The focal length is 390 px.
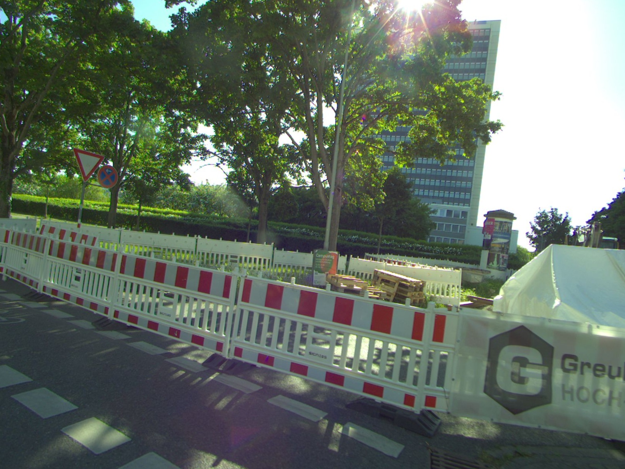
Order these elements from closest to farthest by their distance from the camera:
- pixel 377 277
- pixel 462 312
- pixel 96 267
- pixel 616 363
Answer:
pixel 616 363, pixel 96 267, pixel 377 277, pixel 462 312

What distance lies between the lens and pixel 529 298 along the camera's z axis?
11.1 metres

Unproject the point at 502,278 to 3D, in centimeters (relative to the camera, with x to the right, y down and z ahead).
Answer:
(1020, 226, 2059)

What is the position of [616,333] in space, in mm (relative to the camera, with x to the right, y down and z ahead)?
(6968, 2173, 8771)

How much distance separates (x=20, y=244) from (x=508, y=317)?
12.5 meters

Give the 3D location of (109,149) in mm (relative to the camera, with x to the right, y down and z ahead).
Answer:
(-14254, -5771, 27250)

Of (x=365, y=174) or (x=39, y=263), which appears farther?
(x=365, y=174)

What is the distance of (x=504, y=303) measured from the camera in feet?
39.5

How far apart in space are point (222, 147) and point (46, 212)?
25.8 meters

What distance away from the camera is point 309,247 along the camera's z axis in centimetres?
3243

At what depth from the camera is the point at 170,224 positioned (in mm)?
35847

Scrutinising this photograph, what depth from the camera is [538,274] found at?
11.5 meters

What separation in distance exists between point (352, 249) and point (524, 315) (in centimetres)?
2092

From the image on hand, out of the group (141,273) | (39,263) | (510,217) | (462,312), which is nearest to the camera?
(141,273)

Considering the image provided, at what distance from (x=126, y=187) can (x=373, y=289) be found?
24.1 meters

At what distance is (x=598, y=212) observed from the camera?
42.3 m

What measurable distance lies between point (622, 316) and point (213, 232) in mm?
30060

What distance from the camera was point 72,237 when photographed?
9.59 meters

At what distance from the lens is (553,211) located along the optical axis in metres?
40.5

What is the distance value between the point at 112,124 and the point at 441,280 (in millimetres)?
19639

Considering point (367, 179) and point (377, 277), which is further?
point (367, 179)

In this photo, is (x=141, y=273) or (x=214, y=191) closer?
(x=141, y=273)

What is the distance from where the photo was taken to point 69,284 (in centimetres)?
872
